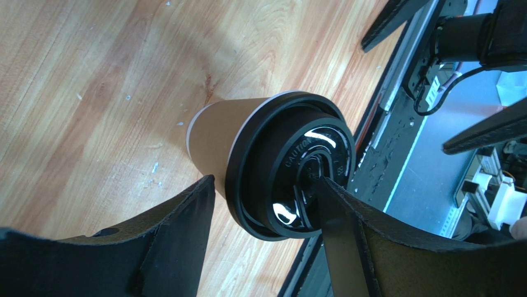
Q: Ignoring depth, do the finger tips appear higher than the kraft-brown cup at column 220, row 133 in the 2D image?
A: no
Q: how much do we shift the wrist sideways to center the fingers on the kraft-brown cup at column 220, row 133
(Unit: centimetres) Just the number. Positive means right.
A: -2.7
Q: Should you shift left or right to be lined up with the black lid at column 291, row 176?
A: right
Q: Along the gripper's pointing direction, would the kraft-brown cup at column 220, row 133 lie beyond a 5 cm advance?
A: no
